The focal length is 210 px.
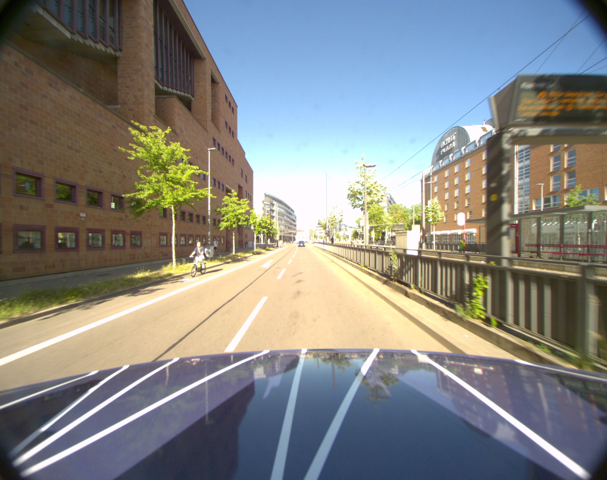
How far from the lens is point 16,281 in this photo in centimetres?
745

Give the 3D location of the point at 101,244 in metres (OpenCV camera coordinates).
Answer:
(-10.01, 0.09, 10.49)

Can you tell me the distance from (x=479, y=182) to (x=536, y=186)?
442 inches

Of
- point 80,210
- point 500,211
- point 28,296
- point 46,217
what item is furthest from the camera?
point 80,210

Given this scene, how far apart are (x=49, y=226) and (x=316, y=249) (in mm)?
28912

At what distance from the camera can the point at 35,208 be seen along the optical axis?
7.96m

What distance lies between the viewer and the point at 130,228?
1222 cm

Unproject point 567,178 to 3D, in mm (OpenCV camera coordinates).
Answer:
(34893, -8455, 28309)

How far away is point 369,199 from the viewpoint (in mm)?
11919

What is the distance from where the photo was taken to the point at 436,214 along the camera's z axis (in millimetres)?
22993

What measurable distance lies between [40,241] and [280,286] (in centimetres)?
931

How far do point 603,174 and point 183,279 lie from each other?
4402 cm

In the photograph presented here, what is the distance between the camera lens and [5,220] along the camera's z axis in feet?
23.6

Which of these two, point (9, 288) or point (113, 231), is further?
point (113, 231)

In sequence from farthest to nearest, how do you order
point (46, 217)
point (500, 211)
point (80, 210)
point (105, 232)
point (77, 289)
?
point (105, 232)
point (80, 210)
point (46, 217)
point (77, 289)
point (500, 211)

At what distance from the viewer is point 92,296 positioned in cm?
667

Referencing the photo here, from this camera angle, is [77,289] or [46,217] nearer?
[77,289]

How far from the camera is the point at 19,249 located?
7748mm

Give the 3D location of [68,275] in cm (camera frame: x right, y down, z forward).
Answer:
(-1008, 141, 908)

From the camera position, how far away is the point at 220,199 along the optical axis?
24.9 meters

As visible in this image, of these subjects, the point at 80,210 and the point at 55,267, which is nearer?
the point at 55,267

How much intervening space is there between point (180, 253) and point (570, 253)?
2526 cm

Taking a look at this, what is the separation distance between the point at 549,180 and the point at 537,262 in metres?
30.5
